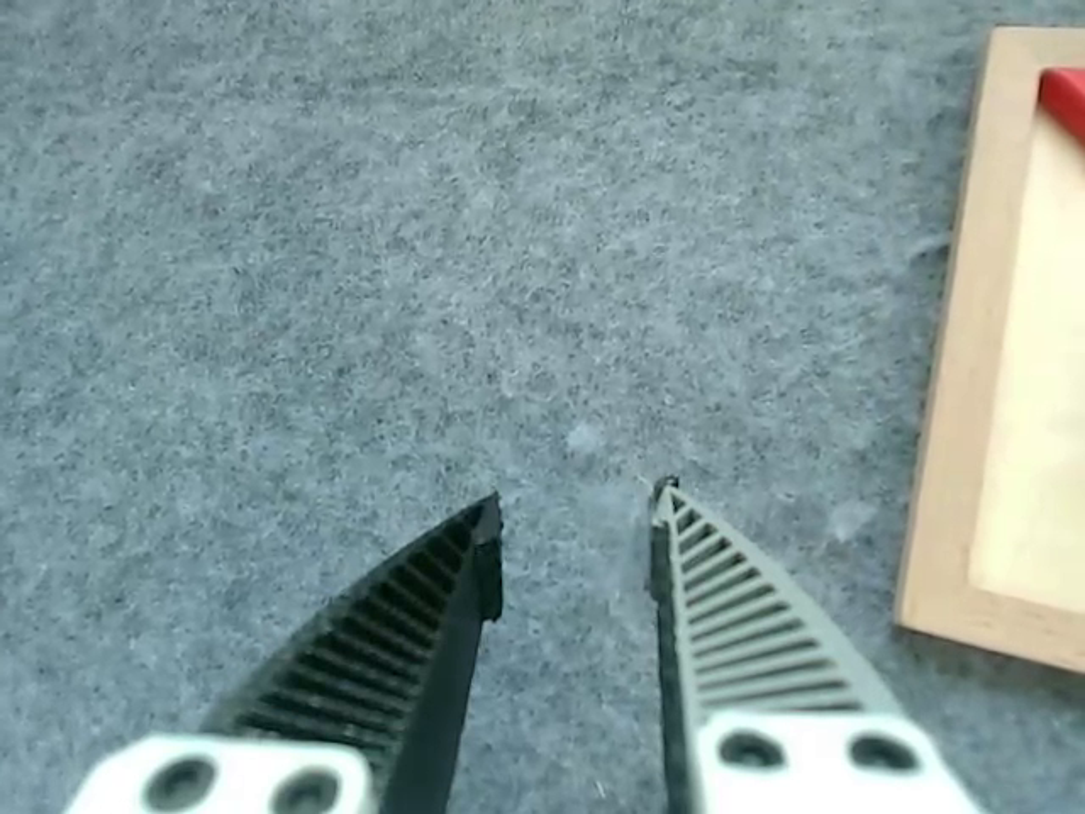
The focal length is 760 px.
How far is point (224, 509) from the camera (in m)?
0.182
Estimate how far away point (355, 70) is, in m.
0.204
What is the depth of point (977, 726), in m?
0.131
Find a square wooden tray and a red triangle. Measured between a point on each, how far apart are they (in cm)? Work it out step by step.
Square wooden tray: pixel (992, 568), depth ≈ 13.0 cm
Red triangle: pixel (1060, 83), depth ≈ 14.8 cm
Difference across the image ≈ 9.3 cm
Depth difference = 14.8 − 13.0 = 1.8 cm
Total distance = √(difference across the image² + depth difference²) = √(9.3² + 1.8²) = 9.5 cm
